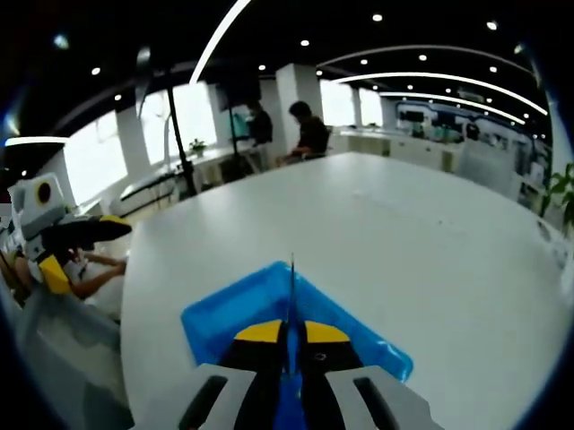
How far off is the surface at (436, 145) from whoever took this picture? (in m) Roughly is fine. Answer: 1.68m.
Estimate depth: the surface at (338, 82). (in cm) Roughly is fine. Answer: 394cm.
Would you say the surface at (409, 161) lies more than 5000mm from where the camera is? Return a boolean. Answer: False
